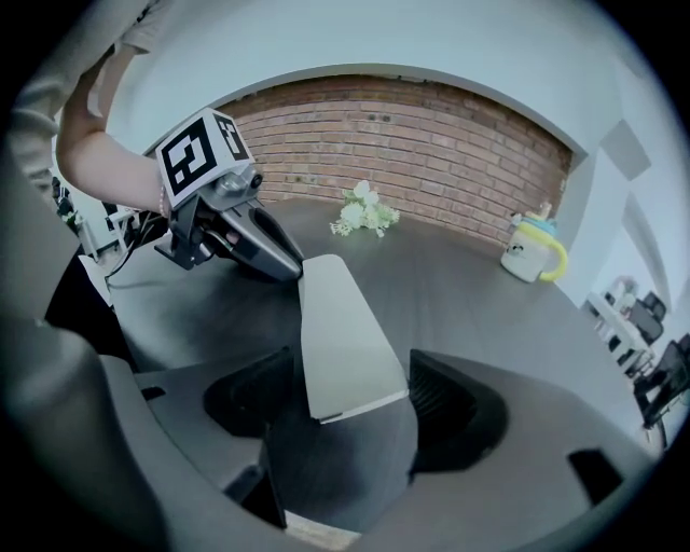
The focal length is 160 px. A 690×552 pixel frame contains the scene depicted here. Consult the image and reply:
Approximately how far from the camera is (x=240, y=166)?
0.132 m

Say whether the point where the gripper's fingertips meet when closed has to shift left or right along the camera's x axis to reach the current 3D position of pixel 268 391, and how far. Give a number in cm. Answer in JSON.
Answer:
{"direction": "left", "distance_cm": 3.0}

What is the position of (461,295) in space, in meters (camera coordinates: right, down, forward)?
(0.177, 0.034, 0.219)

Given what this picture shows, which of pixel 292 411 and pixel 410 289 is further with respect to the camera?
pixel 410 289

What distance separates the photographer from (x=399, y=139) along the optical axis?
0.629 m

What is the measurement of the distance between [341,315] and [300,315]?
66mm

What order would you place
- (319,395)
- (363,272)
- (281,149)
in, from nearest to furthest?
(319,395) < (363,272) < (281,149)

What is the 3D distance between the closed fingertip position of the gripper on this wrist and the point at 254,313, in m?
0.099

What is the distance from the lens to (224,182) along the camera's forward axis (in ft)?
0.392

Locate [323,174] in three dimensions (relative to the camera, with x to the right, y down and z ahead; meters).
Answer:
(-0.123, -0.549, 0.817)

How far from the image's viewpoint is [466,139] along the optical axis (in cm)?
52.6

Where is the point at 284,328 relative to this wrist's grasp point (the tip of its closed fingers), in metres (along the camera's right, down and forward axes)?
(-0.051, -0.002, 0.036)

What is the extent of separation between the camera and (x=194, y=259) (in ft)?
0.496

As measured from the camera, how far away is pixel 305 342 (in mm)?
98

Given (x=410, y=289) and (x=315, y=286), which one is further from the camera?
(x=410, y=289)

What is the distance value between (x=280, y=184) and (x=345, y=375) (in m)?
1.112

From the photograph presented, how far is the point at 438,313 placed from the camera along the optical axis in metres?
0.183

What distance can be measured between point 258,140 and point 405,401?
1.331 m

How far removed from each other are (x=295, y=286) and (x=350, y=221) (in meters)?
0.276

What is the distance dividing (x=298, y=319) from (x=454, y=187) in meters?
0.893

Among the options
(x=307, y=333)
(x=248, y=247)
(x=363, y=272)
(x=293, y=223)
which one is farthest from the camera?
(x=293, y=223)

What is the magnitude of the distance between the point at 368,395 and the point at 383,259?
0.232m

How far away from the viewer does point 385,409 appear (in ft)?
0.306

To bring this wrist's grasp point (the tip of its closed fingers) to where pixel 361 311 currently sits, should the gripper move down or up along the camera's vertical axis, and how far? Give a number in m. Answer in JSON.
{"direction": "up", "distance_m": 0.027}

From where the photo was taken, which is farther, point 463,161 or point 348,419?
point 463,161

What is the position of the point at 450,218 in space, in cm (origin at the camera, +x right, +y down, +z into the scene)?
(53.1, -28.2, 73.1)

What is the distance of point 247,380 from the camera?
51mm
